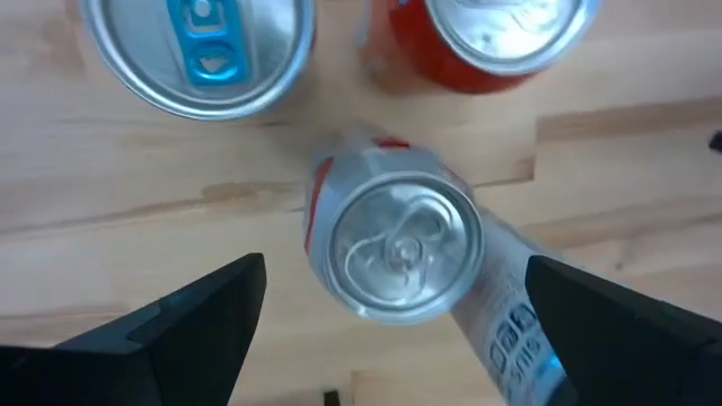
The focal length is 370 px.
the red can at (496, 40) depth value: 0.102 m
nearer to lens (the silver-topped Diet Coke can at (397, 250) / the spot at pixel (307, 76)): The silver-topped Diet Coke can at (397, 250)
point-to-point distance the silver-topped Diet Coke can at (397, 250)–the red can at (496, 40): 0.068 m
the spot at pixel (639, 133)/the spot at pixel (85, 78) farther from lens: The spot at pixel (639, 133)
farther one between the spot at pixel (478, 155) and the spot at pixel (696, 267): The spot at pixel (696, 267)
